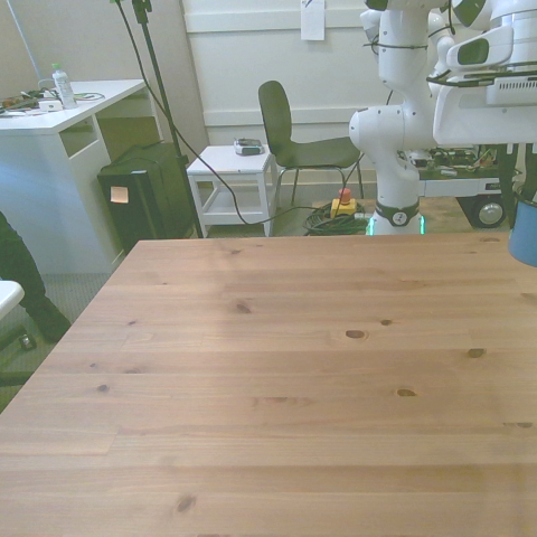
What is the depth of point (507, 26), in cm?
43.5
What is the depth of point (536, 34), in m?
0.42
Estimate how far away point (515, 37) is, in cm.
43.2
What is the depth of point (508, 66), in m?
0.45
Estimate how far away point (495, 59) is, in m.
0.45
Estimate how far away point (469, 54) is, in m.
0.46
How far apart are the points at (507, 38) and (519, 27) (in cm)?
1.4
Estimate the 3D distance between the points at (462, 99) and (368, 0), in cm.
48.2
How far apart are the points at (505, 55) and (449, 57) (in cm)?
5.6
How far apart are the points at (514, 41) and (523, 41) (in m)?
0.008
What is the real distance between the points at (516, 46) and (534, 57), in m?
0.02
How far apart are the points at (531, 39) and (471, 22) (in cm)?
12.5
